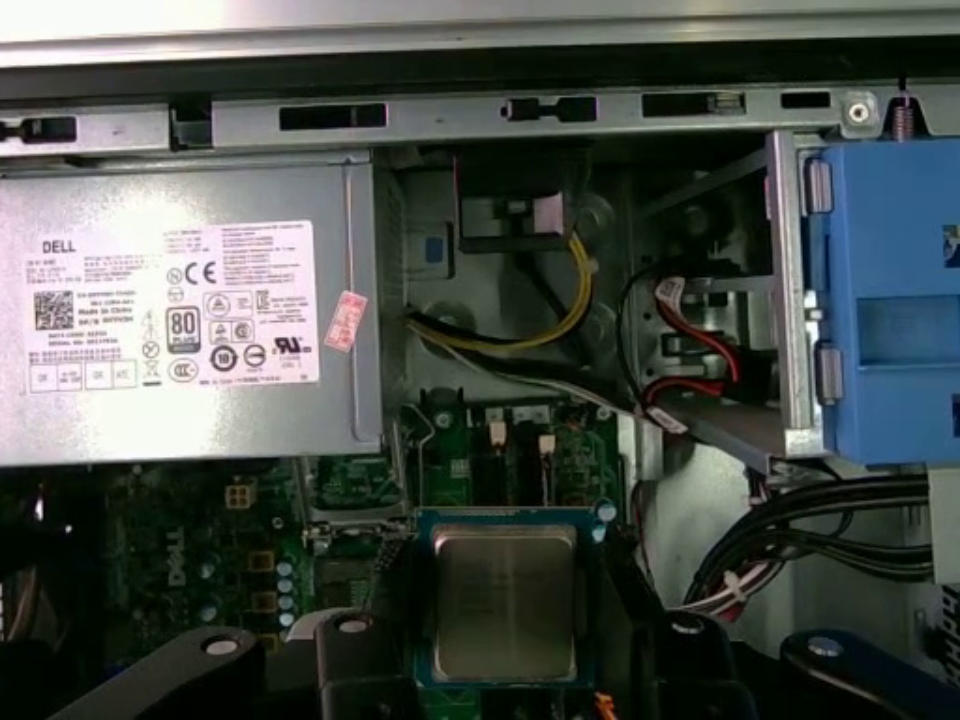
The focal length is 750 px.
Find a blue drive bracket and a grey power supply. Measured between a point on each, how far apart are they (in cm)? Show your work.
Blue drive bracket: pixel (904, 299), depth ~ 19.0 cm
Grey power supply: pixel (128, 308), depth ~ 19.5 cm
Offset in the image plane ~ 20.2 cm
Depth offset = 19.5 - 19.0 = 0.5 cm
Total distance = sqrt(offset in the image plane**2 + depth offset**2) = sqrt(20.2**2 + 0.5**2) = 20.2 cm
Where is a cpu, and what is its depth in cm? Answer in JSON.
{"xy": [505, 597], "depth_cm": 15.6}
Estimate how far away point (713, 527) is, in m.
0.35
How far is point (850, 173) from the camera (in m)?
0.19
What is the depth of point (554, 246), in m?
0.20
